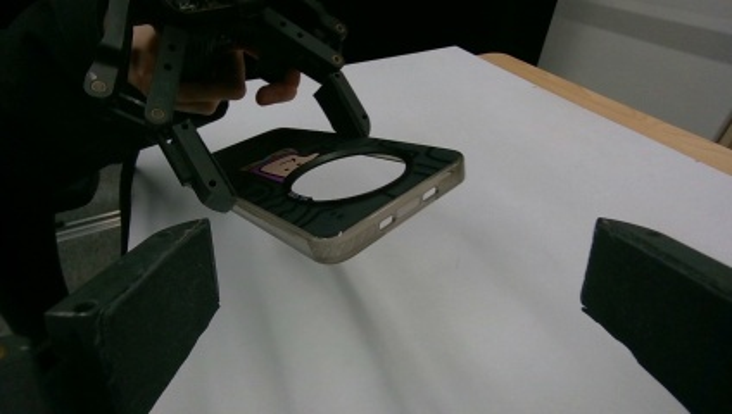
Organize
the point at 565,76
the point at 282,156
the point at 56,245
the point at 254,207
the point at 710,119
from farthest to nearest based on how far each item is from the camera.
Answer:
the point at 565,76
the point at 710,119
the point at 56,245
the point at 282,156
the point at 254,207

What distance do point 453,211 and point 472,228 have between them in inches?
0.95

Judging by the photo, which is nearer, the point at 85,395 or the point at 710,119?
the point at 85,395

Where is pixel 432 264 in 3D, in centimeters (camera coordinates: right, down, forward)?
(4.8, 4.1, 26.7)

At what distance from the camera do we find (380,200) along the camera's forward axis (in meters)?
0.139

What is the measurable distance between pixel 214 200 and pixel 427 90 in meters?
0.407

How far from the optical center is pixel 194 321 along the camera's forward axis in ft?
0.261

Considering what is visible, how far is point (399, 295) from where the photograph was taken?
24.6 cm

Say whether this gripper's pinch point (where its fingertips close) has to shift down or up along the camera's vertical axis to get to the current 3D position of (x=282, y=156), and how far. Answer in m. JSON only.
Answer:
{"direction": "up", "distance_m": 0.034}

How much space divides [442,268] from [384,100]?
0.288 m

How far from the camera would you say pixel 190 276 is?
3.07 inches

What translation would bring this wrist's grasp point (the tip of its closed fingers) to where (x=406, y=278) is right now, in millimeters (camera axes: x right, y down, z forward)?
(20, 43, 146)

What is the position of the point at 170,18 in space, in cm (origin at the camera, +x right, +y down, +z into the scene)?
(-8.7, -8.4, 16.6)

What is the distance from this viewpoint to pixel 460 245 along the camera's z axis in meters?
0.280

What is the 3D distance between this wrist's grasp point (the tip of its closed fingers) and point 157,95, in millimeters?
119

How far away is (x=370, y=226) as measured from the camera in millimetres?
131

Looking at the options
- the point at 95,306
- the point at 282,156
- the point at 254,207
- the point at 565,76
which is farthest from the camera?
the point at 565,76

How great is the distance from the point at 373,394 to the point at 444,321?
0.202 ft

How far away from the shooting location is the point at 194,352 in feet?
0.718

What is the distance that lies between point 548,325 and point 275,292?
0.173 metres

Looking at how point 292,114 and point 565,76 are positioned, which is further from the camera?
point 565,76

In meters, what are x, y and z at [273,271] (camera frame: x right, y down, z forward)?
(-0.065, 0.046, 0.266)

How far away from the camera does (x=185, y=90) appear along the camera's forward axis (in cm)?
22.5

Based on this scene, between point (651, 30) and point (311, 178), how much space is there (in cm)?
147.2

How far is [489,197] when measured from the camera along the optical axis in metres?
0.324

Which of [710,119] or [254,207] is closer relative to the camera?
[254,207]

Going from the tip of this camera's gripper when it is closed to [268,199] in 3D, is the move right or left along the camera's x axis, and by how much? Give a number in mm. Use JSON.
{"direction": "left", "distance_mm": 49}
